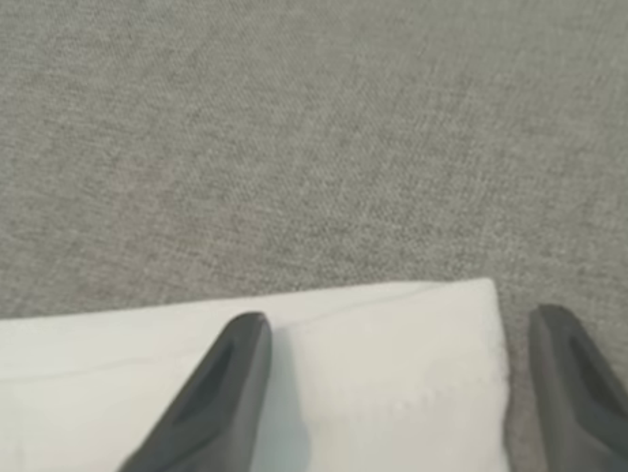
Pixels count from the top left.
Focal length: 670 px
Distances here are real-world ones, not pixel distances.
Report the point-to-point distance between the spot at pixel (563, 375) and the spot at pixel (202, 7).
5.2 inches

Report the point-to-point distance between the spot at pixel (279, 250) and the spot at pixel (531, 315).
1.9 inches

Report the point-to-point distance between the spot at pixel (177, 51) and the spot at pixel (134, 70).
0.4 inches

